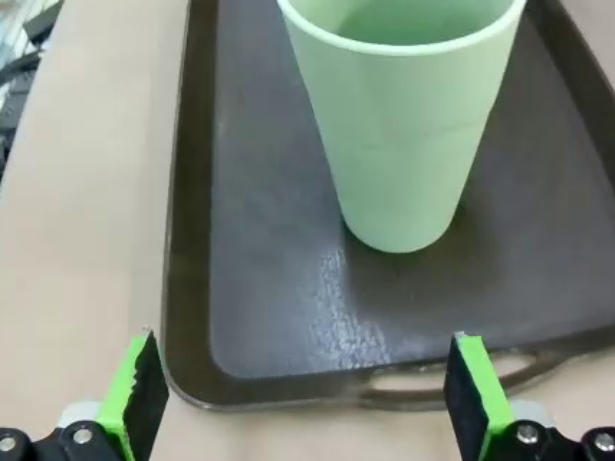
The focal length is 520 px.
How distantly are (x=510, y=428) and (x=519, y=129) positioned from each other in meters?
0.256

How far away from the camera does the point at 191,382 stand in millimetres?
249

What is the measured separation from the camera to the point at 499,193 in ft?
0.966

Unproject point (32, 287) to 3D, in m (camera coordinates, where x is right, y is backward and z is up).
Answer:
(-0.181, -0.311, -0.040)

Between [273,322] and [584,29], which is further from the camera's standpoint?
[584,29]

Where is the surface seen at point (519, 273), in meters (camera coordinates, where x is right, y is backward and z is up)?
(0.116, -0.270, -0.025)

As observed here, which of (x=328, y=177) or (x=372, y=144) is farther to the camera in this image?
(x=328, y=177)

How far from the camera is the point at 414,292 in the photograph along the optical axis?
0.900ft

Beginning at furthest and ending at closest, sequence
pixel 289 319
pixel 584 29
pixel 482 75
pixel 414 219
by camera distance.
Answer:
pixel 584 29
pixel 289 319
pixel 414 219
pixel 482 75

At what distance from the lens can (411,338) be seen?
26.3 cm

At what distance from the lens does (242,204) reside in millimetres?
315

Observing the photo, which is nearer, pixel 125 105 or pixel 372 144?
pixel 372 144

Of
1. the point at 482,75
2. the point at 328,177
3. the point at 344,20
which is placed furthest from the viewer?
the point at 328,177

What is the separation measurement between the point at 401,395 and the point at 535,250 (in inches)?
4.68

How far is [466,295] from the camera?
0.883 ft

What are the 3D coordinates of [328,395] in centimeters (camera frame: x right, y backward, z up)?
(1.0, -23.3, -7.6)

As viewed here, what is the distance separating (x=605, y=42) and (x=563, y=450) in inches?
14.44

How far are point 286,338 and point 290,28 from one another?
165 mm

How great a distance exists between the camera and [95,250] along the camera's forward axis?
0.319m

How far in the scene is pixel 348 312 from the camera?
27.4 cm

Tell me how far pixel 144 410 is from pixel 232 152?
23.0 centimetres

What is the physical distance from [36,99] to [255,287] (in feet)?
0.904

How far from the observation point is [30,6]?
737mm
